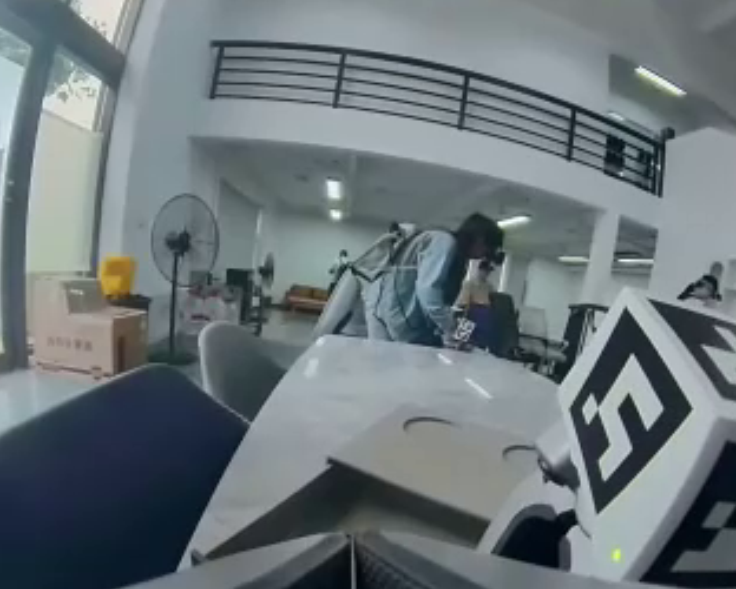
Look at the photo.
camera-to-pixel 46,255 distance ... 7 feet.
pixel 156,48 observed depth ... 9 feet.
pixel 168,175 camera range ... 11 feet.
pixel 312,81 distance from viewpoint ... 12 feet.
